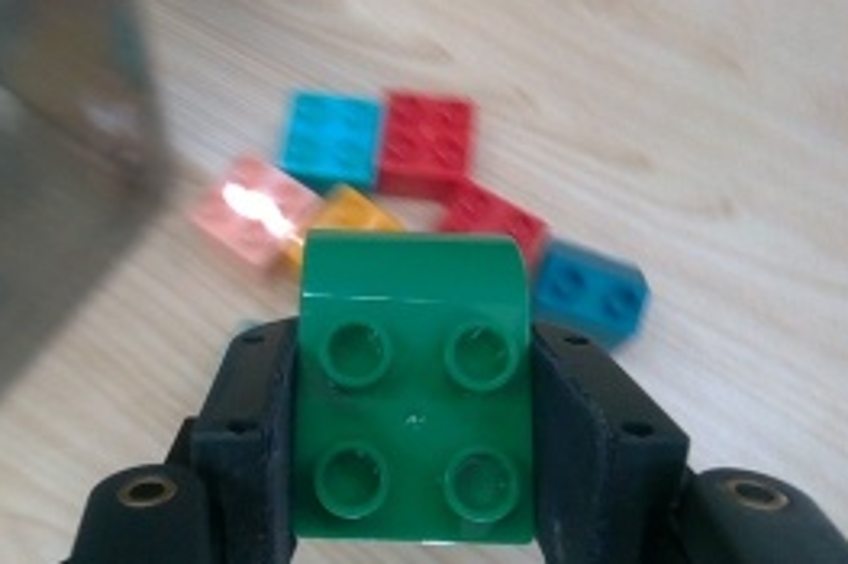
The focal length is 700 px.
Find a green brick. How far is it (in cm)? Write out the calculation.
Position in the image: (411, 388)
Edges: (412, 540), (419, 237)
Apparent size = sqrt((419 - 412)^2 + (540 - 237)^2) = 303 px
True size: about 4.8 cm
Distance from the camera = focal length * true size / apparent size = 700 * 4.8 / 303 = 11.1 cm
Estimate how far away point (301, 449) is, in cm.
10.3
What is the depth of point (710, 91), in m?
0.264
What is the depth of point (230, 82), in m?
0.266
